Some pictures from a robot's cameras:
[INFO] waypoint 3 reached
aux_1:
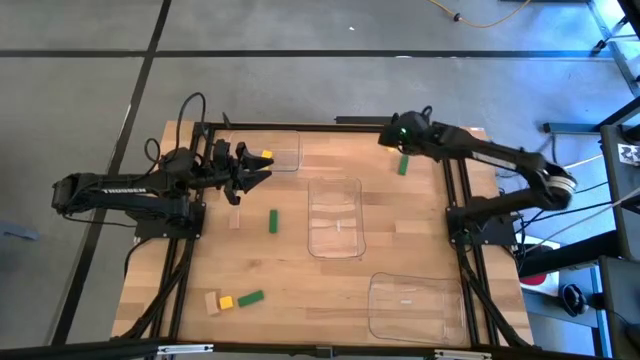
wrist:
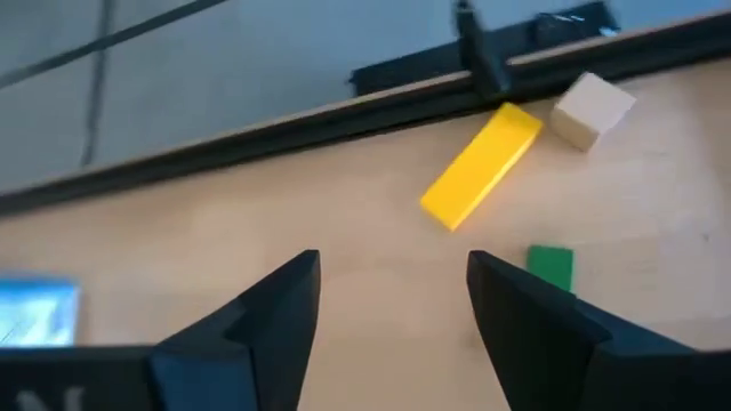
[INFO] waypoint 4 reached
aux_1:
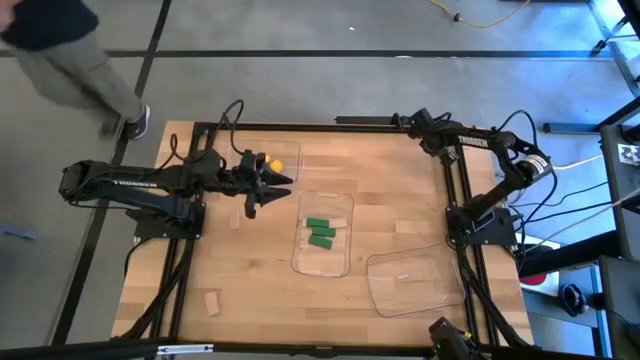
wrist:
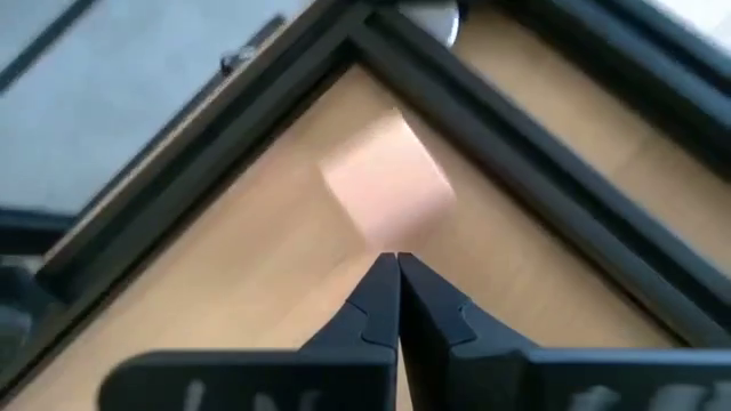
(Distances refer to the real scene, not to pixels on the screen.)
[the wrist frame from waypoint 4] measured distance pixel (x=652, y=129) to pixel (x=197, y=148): 15.9 centimeters.
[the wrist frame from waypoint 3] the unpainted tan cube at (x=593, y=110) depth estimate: 21.4 centimeters.
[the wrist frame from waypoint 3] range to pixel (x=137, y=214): 33.9 centimeters.
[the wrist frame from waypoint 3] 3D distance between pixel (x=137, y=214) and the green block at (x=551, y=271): 34.4 centimeters.
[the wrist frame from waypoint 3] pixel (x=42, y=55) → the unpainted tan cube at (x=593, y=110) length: 265.4 centimeters.
